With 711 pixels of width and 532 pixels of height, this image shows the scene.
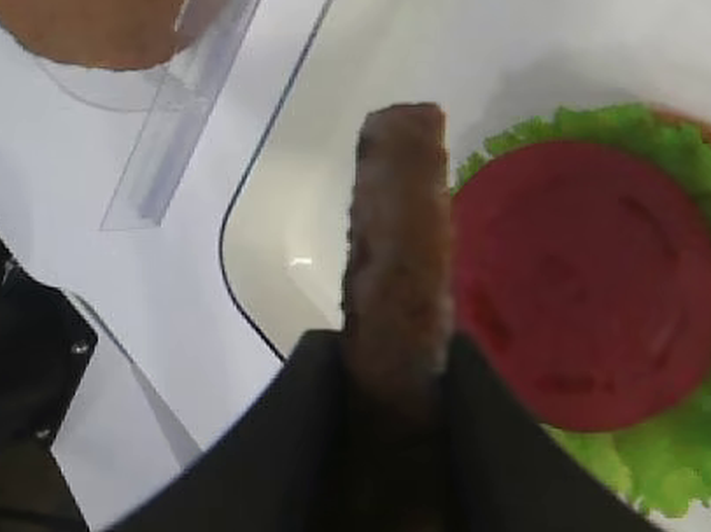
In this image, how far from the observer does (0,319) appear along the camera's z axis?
46.7cm

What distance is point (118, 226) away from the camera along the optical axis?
402 millimetres

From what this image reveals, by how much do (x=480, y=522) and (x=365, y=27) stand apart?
0.24 meters

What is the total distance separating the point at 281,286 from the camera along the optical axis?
0.34 meters

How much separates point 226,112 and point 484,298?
0.16 meters

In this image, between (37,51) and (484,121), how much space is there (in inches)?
6.22

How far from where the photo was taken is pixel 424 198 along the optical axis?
11.0 centimetres

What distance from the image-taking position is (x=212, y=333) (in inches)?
15.29

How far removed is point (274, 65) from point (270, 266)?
8.1 centimetres

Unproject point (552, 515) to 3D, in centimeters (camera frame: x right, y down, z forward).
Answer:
(1.7, 2.1, 7.4)

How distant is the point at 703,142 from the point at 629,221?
1.09 inches

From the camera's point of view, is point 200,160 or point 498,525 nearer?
point 498,525

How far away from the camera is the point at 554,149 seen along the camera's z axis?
0.23 meters

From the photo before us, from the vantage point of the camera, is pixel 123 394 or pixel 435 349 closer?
pixel 435 349

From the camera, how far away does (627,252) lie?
0.23 meters

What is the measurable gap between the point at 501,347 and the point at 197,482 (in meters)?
0.18

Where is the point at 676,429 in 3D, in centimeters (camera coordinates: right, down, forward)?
(8.7, 4.4, 23.2)

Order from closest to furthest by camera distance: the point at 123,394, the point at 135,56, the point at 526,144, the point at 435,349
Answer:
the point at 435,349 → the point at 526,144 → the point at 135,56 → the point at 123,394

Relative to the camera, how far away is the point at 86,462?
50.3cm

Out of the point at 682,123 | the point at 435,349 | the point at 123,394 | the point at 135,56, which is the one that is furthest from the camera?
the point at 123,394

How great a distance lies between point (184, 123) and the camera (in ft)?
1.23

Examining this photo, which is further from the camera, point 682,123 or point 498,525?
point 682,123

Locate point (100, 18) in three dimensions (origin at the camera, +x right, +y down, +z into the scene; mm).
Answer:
(-92, -89, 308)
